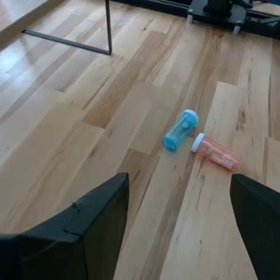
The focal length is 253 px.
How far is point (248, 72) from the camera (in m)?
0.46
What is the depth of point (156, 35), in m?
0.52
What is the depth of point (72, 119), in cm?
36.1
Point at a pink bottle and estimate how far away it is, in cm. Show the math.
Position in the image: (217, 152)
Endpoints: (194, 140), (237, 167)
Apparent size = sqrt((237 - 194)**2 + (167 - 140)**2) = 51 px
Real size ~ 6.6 cm
Distance = focal length * real size / apparent size = 253 * 6.6 / 51 = 32.7 cm
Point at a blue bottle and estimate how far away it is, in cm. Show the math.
Position in the image: (180, 130)
Endpoints: (166, 149), (195, 111)
Apparent size = sqrt((195 - 166)**2 + (149 - 111)**2) = 48 px
Real size ~ 6.8 cm
Distance = focal length * real size / apparent size = 253 * 6.8 / 48 = 35.8 cm
